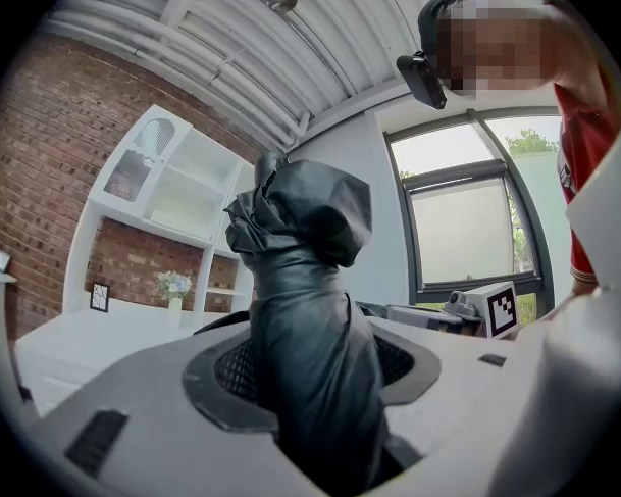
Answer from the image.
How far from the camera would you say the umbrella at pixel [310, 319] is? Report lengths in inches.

Approximately 3.1 inches

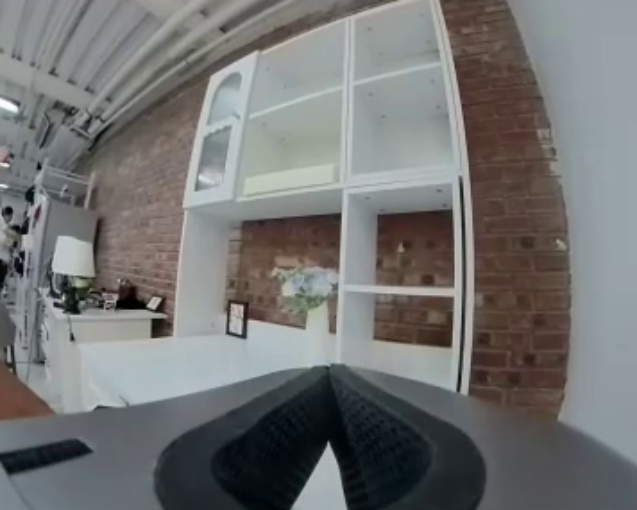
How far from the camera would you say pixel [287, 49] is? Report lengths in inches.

Approximately 35.9 inches

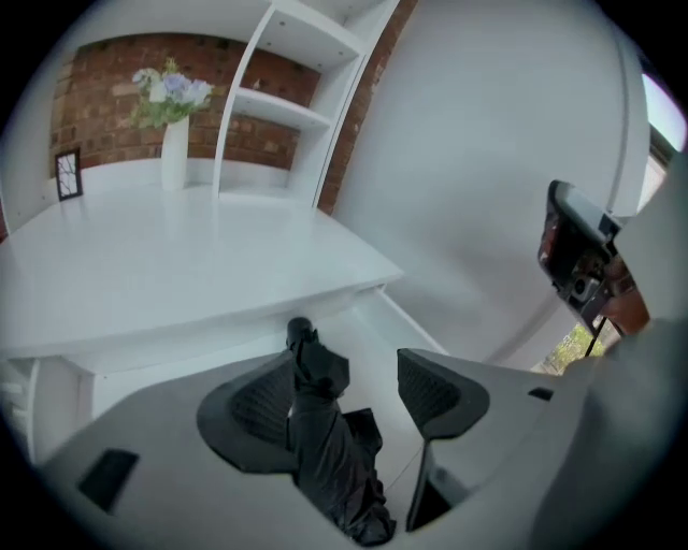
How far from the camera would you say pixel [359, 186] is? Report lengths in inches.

Approximately 30.0 inches

